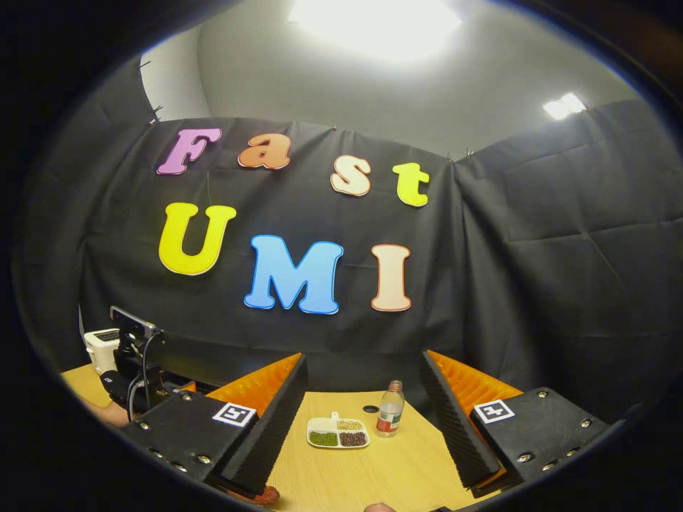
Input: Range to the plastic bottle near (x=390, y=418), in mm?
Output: 395 mm
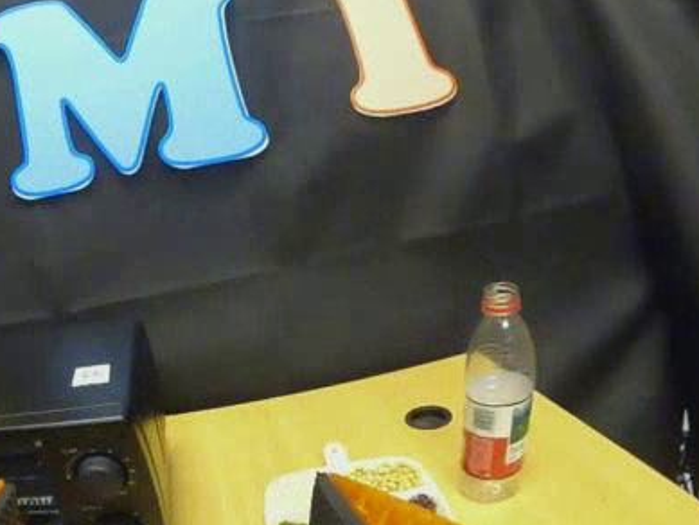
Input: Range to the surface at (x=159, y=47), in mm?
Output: 639 mm
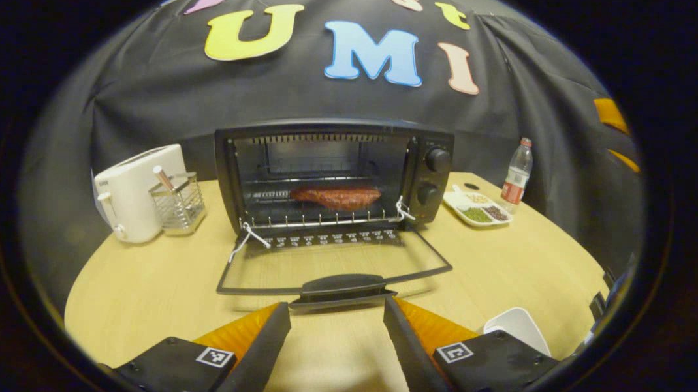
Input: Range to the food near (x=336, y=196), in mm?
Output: 312 mm
